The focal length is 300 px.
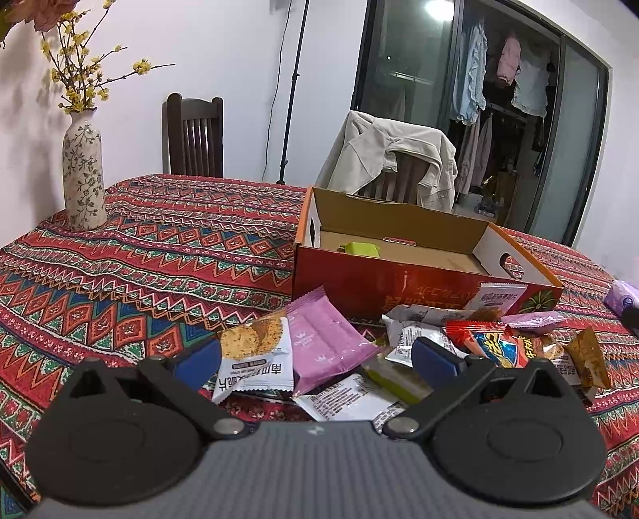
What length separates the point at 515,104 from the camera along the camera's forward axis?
2.145 meters

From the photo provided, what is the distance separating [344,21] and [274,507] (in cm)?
209.0

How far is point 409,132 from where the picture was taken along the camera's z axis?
1101mm

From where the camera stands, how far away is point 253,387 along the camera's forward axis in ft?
0.570

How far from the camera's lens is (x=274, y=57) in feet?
4.605

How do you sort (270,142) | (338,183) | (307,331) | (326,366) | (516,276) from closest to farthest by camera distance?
1. (326,366)
2. (307,331)
3. (516,276)
4. (338,183)
5. (270,142)

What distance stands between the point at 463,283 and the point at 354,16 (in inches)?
77.37

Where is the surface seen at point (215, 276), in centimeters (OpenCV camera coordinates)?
(-11.2, 1.1, 31.6)

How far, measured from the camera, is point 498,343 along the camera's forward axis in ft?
0.631

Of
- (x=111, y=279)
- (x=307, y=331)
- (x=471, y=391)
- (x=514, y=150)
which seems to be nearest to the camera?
(x=471, y=391)

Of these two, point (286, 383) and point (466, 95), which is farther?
point (466, 95)

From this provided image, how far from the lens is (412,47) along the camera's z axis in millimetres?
1573

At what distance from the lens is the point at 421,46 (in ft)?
5.117

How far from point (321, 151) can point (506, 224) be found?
9.662ft

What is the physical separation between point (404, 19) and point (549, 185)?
1742 mm

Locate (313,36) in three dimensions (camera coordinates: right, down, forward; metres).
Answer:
(-0.024, -1.384, 1.412)

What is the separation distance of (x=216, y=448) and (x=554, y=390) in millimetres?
96

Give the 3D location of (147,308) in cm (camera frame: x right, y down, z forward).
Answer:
(-15.9, 4.0, 24.6)

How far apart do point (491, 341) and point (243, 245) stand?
0.315 metres

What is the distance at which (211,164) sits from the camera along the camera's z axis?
3.418 feet

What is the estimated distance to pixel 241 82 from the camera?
1.172m

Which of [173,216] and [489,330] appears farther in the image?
[173,216]

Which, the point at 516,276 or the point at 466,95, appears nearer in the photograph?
the point at 516,276
